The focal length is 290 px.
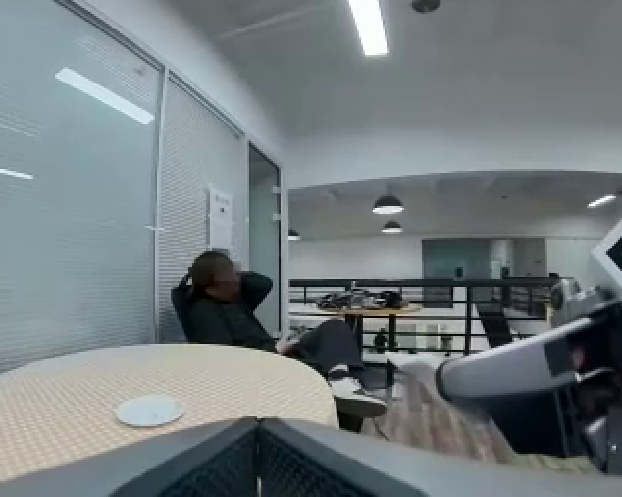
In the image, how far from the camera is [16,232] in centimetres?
75.2

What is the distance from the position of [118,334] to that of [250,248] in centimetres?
171.1

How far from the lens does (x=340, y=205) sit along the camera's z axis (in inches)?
212.70

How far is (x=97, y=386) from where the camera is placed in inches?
23.86

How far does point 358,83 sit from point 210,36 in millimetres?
1842

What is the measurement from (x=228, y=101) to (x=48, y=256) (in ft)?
6.449

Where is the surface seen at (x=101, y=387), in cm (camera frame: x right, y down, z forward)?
(-54.1, 36.7, 60.2)

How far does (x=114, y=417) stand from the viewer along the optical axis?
0.469m

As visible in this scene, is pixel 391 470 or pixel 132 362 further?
pixel 132 362

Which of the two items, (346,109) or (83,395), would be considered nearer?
(83,395)

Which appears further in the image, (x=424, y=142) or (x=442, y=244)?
(x=442, y=244)

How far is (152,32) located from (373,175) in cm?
251.7

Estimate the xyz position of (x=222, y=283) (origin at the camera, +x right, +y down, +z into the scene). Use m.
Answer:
(-0.447, 0.179, 1.456)

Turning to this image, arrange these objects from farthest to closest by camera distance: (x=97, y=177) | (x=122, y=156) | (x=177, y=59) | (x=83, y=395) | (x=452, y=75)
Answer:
(x=452, y=75)
(x=177, y=59)
(x=122, y=156)
(x=97, y=177)
(x=83, y=395)

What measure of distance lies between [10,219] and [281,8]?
276.8 cm

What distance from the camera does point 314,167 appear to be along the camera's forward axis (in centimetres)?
347.6

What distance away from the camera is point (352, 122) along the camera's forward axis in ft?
11.135

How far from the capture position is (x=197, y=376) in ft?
2.538

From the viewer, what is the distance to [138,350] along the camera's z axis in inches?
38.87

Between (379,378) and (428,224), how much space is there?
3558 mm

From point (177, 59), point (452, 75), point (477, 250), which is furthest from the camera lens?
point (477, 250)

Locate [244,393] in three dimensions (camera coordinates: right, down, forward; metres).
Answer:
(-0.158, 0.365, 0.676)

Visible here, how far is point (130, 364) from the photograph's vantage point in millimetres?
818
